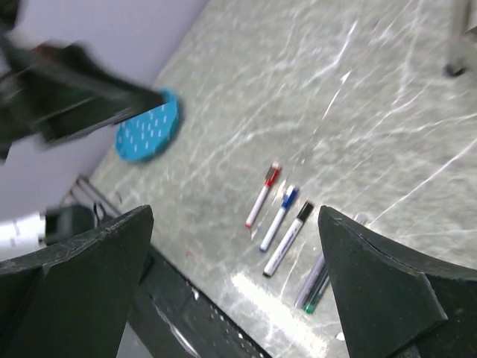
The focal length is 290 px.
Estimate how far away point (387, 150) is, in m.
0.403
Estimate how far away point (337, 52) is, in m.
0.513
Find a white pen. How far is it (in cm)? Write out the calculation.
Location: (288, 238)
Opposite edges: (266, 276), (310, 203)
Span in the image = √((310 - 266)² + (276 - 203)²) = 85 px
Actual span ≈ 12.1 cm
Depth = focal length × actual span / span in the image = 290 × 12.1 / 85 = 41.3 cm
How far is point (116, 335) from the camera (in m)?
0.111
